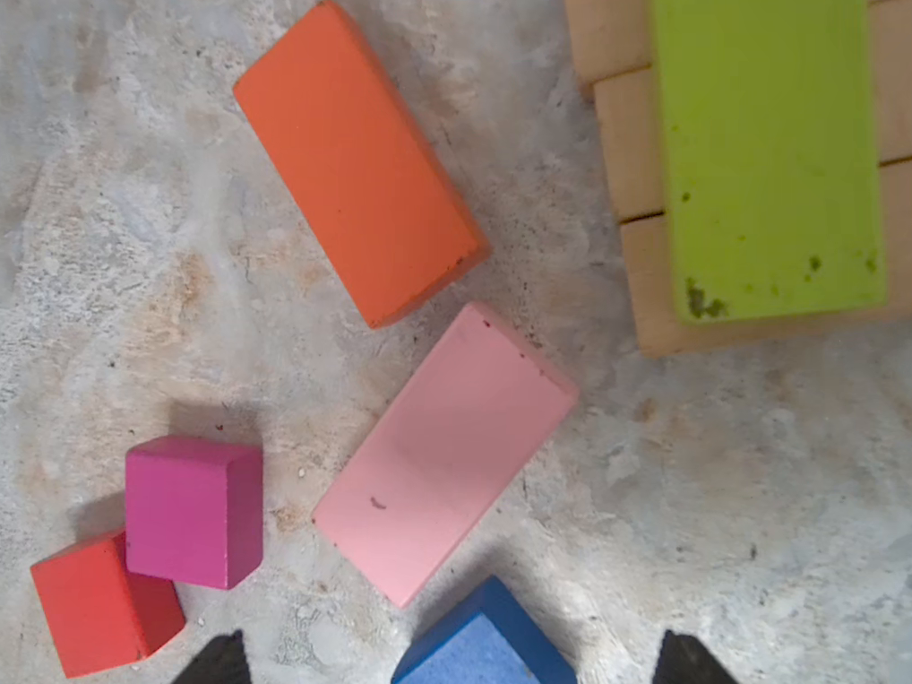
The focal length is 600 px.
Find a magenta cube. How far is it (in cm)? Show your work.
Position in the image: (191, 483)
Edges: (125, 512), (262, 512)
Size in pixels = 262 - 125 = 137 px
Actual size ≈ 3.3 cm
Distance from the camera = focal length * actual size / size in pixels = 600 * 3.3 / 137 = 14.5 cm
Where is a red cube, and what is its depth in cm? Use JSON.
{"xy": [114, 614], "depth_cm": 15.4}
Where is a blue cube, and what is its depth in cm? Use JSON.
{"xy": [484, 681], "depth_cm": 12.9}
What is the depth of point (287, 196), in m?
0.15
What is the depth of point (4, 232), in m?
0.17
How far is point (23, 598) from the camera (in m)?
0.18
